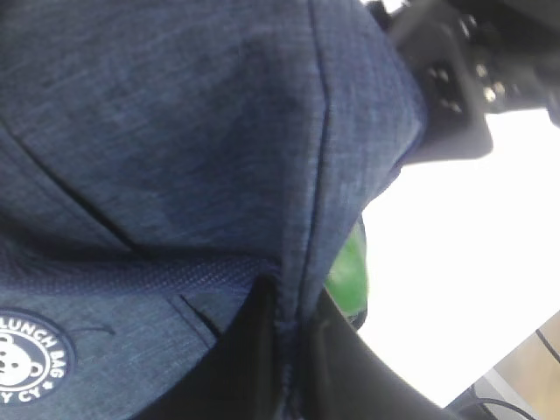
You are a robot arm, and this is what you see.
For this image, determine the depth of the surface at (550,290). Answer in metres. About 0.404 m.
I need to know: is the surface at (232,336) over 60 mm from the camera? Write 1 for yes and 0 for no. 1
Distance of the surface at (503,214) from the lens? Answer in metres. About 0.382 m.
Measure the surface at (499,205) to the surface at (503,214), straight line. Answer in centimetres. About 1.0 cm.
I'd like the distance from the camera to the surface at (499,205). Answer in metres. About 0.380 m.
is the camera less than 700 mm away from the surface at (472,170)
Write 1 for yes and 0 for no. 1
